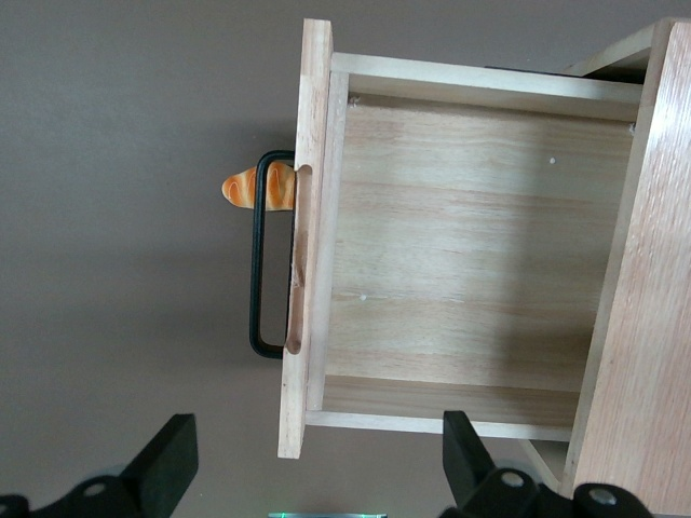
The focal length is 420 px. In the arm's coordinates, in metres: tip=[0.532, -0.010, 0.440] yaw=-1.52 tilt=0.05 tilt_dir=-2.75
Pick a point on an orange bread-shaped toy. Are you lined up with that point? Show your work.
Orange bread-shaped toy: at (239, 188)
Spot straight below the gripper: (328, 283)
Gap right in the image ≈ -0.122 m
Gap up in the image ≈ 0.069 m
Image right, in the arm's axes = (cos(yaw), sin(yaw)) = (cos(-1.52), sin(-1.52)) = (0.051, -0.999)
Image up, in the arm's axes = (-sin(yaw), cos(yaw)) = (0.999, 0.051)
Move = gap right × image right + gap up × image up = -0.122 × (0.051, -0.999) + 0.069 × (0.999, 0.051) = (0.063, 0.125) m
Goal = tip + move = (0.532, -0.010) + (0.063, 0.125) = (0.595, 0.115) m
Distance to move = √(0.063² + 0.125²) = 0.140 m
Lined up (within 0.02 m)? 0.140 ≥ 0.02, so no
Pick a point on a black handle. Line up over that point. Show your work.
Black handle: at (265, 350)
Spot straight below the gripper: (328, 283)
Gap right in the image ≈ -0.054 m
Gap up in the image ≈ -0.056 m
Image right, in the arm's axes = (cos(yaw), sin(yaw)) = (cos(-1.52), sin(-1.52)) = (0.051, -0.999)
Image up, in the arm's axes = (-sin(yaw), cos(yaw)) = (0.999, 0.051)
Move = gap right × image right + gap up × image up = -0.054 × (0.051, -0.999) + (-0.056) × (0.999, 0.051) = (-0.059, 0.051) m
Goal = tip + move = (0.532, -0.010) + (-0.059, 0.051) = (0.473, 0.041) m
Distance to move = √((-0.059)² + 0.051²) = 0.078 m
Lined up before moving (within 0.02 m)? 0.078 ≥ 0.02, so no
